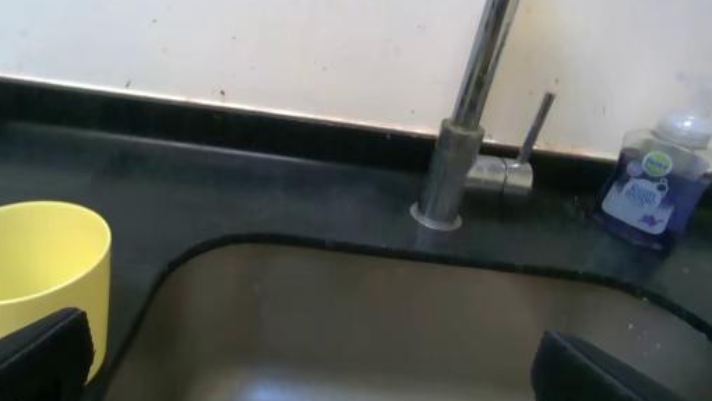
**Question:** Is the blue soap bottle @ (x=656, y=186) to the gripper's left or to its right? Tell me briefly.
**Answer:** Right, no doubt.

**Question:** To get my fingers lined up with the chrome tap @ (x=468, y=109), which way and how far do I move sideways? Tell me briefly.
**Answer:** Approximately 10.0 cm to the right.

**Question:** If we only count the gripper's forward direction, how far is the chrome tap @ (x=468, y=109) from the fingertips? Tell me briefly.
**Answer:** The chrome tap @ (x=468, y=109): 25.8 cm.

**Question:** Compute the distance along the gripper's forward axis from the finger tips to the blue soap bottle @ (x=656, y=186). Tell me briefly.
**Answer:** About 25.4 cm along the axis.

